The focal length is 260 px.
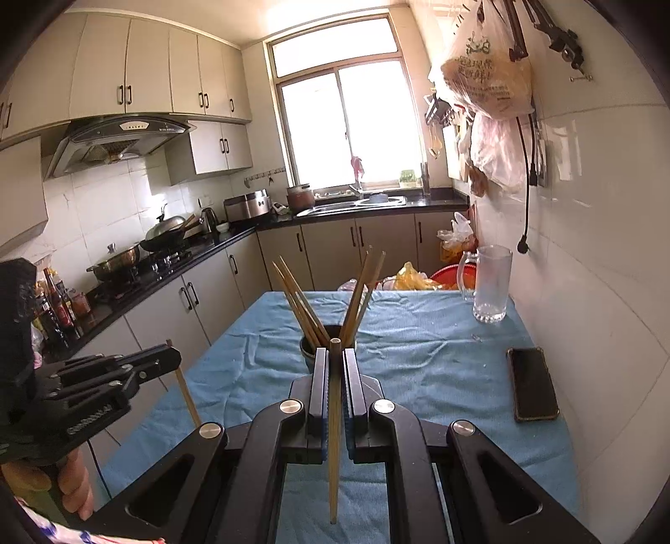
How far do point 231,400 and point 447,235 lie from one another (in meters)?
1.254

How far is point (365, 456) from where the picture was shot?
65 millimetres

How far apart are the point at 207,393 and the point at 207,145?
180.0cm

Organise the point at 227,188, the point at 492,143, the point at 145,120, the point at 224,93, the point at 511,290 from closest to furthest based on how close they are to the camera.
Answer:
the point at 492,143 < the point at 511,290 < the point at 145,120 < the point at 224,93 < the point at 227,188

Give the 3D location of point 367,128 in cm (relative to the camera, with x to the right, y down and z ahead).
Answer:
(30.2, -132.5, 180.7)

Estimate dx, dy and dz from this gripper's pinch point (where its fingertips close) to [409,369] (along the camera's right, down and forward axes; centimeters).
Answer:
(13.6, 10.2, 28.7)

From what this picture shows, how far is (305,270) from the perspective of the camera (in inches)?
71.70

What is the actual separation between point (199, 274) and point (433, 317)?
46.80 inches

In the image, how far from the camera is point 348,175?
205.4 centimetres

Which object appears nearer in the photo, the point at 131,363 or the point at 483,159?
the point at 131,363

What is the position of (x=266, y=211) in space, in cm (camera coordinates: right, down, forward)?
(-48.1, -58.0, 182.4)

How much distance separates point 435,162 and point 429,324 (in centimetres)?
160.9

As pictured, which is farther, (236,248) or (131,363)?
(236,248)

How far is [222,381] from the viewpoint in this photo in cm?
45.1

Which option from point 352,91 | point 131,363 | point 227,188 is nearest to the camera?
point 131,363

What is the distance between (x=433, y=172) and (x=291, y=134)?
4.195ft

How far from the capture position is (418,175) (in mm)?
1823

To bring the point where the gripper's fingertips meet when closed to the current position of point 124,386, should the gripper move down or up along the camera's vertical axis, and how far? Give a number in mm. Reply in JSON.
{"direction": "down", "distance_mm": 21}

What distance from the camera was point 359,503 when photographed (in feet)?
0.729

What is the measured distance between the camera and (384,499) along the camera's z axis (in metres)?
0.221

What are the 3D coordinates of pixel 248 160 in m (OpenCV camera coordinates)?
(-0.742, -1.165, 2.030)

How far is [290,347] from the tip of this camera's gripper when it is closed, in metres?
0.421

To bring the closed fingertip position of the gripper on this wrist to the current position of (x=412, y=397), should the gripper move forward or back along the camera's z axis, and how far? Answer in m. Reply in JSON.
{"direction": "forward", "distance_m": 0.231}

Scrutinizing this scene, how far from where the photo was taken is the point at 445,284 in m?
0.984

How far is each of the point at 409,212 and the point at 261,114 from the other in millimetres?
1596

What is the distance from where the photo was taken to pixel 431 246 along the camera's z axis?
147.4cm
